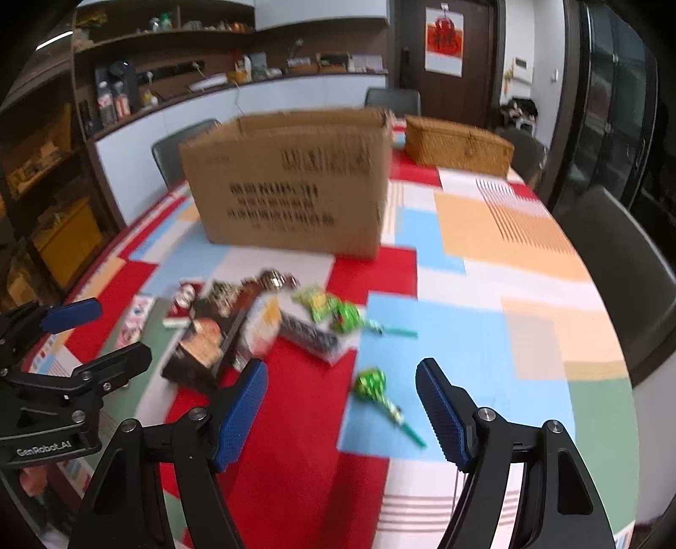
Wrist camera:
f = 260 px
(1) how far is it the point at (205,399) to the point at (312,365)
1) 14.4cm
2) 6.7cm
3) 9.8cm
4) 4.6cm
Solution: 3
(2) The point at (477,461) and the point at (337,243): which of them is farther from the lens?
1) the point at (337,243)
2) the point at (477,461)
Solution: 1
(3) what is distance of the point at (312,365) to the camera
1) 12.9cm
2) 20.8cm
Solution: 2
(4) Would the point at (329,326) be farther from the viewpoint than the point at (205,399)?
1) Yes
2) No
Solution: 1
(5) the depth at the point at (258,191)?
1) 24.9cm
2) 7.1cm
3) 13.3cm
4) 46.4cm
Solution: 1
(6) Tell me how far into the scene the point at (546,353) sits, measured from the camera.
1) 19.9cm
2) 9.5cm
Solution: 1
(7) What's the as-the-crow-flies distance from the point at (477,461) to the point at (337,243)?
1) 12.9cm
2) 25.1cm
Solution: 2
